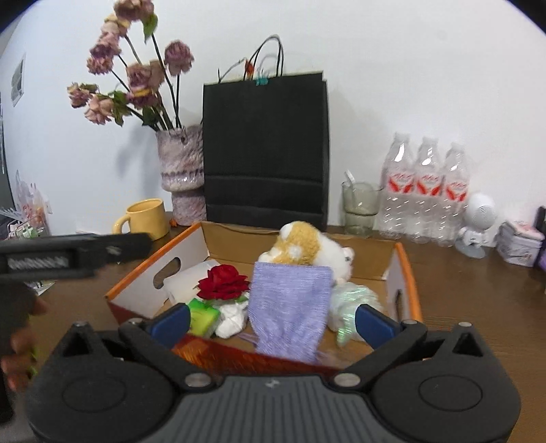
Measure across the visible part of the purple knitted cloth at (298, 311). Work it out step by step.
Physical span ≈ 8.9 cm
Opposite edges: (248, 304), (327, 316)
Span in pixels = √((327 − 248)² + (316 − 304)²) = 80 px
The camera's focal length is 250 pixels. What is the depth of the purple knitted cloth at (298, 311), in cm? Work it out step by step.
Depth = focal length × physical span / span in pixels = 250 × 8.9 / 80 = 27.8 cm
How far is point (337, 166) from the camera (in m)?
0.535
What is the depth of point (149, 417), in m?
0.039
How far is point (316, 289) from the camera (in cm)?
29.3
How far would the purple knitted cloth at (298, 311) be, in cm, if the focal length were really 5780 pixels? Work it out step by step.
Depth = focal length × physical span / span in pixels = 5780 × 8.9 / 80 = 643.0 cm
